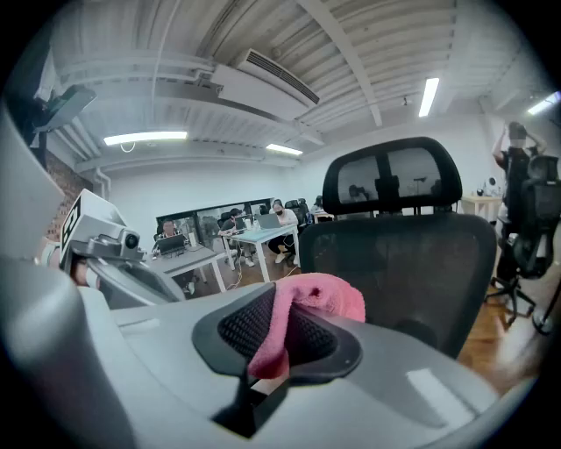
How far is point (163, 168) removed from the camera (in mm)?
2309

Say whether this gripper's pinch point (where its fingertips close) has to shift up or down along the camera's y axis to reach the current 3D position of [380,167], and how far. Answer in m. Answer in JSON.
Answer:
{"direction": "up", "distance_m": 0.180}

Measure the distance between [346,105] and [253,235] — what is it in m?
3.185

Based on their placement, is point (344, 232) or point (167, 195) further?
point (167, 195)

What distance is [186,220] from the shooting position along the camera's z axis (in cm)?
280.9

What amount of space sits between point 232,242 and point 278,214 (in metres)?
1.149

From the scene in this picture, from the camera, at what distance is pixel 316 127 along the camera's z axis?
3052 millimetres

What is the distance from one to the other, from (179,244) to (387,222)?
2.087 m

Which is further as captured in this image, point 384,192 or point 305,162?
point 305,162

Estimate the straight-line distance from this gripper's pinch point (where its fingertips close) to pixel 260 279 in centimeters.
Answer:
208.6

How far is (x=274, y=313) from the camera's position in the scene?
9.1 cm

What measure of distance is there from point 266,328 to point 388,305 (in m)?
0.304

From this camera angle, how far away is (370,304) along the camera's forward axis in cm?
24.5

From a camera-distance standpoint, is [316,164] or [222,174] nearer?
[222,174]

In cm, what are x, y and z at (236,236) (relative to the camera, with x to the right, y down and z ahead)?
(-68.1, 25.1, 193.5)

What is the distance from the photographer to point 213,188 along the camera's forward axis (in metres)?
3.169

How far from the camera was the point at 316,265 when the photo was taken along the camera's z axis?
36.5 centimetres

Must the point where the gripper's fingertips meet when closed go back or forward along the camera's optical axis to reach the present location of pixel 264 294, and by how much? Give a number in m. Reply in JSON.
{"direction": "back", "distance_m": 0.021}

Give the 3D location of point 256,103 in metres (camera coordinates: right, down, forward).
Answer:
(-0.369, -1.739, 1.573)

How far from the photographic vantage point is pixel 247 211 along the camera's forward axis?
3947 mm

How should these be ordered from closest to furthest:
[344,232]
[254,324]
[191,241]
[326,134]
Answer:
[254,324] → [344,232] → [191,241] → [326,134]

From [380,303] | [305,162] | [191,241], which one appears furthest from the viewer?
[305,162]

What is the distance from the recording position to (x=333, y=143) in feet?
11.061

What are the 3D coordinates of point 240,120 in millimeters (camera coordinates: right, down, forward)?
(-824, -2018, 2257)

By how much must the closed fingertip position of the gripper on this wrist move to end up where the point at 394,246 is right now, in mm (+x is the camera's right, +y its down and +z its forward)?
(265, 9, 139)

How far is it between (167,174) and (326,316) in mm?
3662

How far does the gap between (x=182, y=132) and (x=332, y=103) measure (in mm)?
2739
